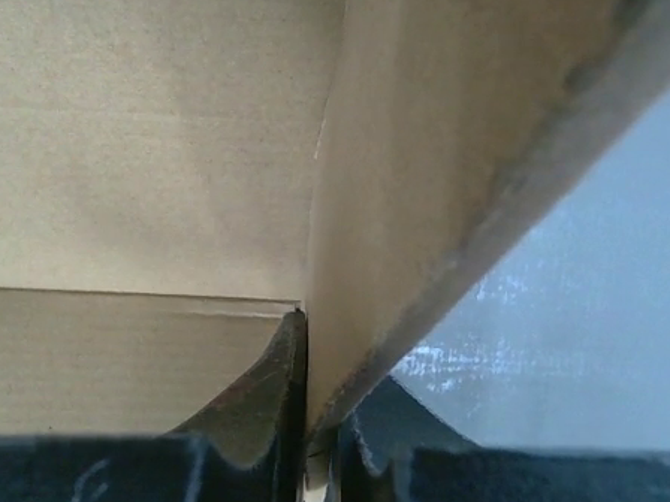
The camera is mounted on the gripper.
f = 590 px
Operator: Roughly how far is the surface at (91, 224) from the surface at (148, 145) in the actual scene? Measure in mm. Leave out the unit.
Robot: 28
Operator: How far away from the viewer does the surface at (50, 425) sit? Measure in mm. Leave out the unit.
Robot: 173
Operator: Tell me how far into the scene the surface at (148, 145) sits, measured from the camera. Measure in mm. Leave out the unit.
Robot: 157
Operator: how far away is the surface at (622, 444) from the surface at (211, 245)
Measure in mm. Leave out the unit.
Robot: 156
